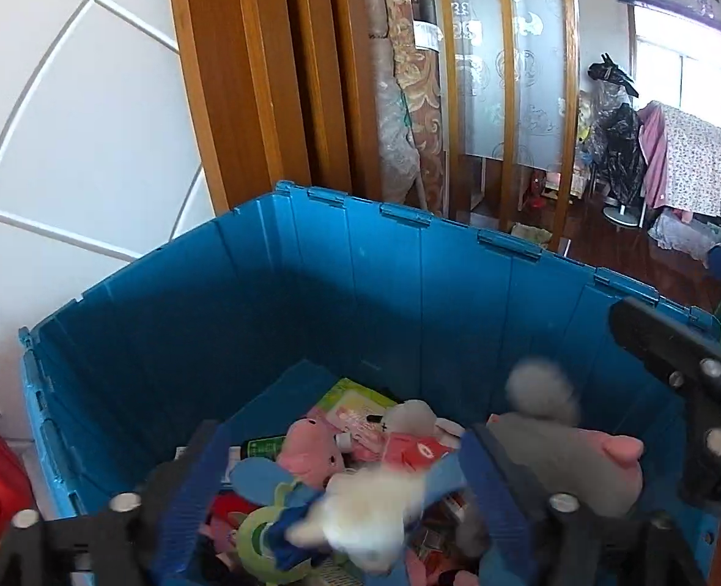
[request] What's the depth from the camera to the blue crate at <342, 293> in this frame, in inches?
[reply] It's about 20 inches away.
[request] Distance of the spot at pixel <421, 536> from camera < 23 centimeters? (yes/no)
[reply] No
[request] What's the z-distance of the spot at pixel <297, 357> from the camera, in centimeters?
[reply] About 62 centimeters from the camera.
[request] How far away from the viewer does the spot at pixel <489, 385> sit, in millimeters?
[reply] Its depth is about 396 millimeters.
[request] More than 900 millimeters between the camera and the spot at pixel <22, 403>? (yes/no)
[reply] No
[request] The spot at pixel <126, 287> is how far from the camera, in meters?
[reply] That's 0.38 meters.
